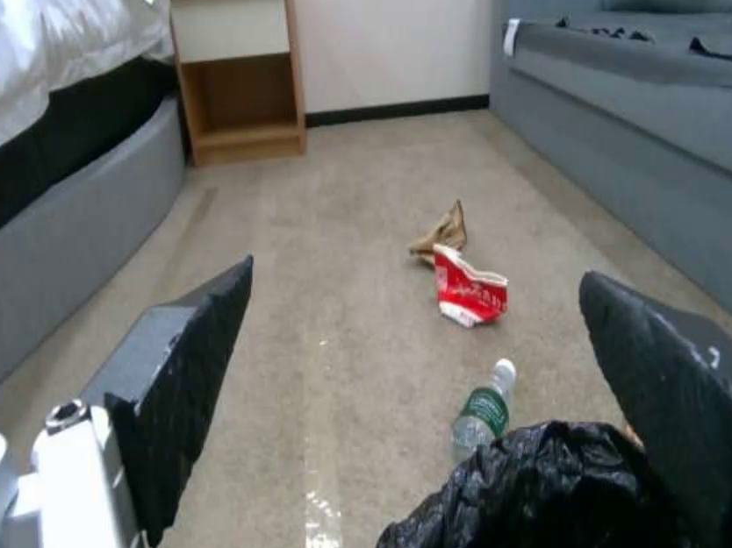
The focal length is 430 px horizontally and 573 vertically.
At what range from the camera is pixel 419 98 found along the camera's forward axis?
191.3 centimetres

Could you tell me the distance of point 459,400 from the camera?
0.650 meters

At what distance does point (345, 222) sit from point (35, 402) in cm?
70.9

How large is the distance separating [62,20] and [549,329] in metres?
1.050

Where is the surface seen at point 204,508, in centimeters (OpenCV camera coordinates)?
(-20.6, 22.5, 55.0)

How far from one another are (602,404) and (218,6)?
4.663ft

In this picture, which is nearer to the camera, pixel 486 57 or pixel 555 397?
pixel 555 397

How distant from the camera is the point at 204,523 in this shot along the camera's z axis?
0.534 m

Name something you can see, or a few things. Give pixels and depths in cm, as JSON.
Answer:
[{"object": "bag", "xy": [540, 496], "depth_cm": 18.9}, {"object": "crushed red-and-white carton", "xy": [469, 291], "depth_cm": 78.3}, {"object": "green label", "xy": [484, 407], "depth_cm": 54.2}]

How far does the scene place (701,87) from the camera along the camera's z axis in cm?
74.5

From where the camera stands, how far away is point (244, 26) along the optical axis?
1.463m

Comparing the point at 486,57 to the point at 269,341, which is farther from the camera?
the point at 486,57

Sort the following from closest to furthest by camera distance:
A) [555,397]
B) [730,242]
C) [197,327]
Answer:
1. [197,327]
2. [555,397]
3. [730,242]

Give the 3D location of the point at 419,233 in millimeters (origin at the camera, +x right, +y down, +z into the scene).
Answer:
(135, -76, 1078)

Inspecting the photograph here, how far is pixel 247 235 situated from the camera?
114.6cm

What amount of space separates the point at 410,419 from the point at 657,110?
2.321ft

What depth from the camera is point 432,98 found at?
75.35 inches

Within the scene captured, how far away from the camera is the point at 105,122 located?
112.1 centimetres
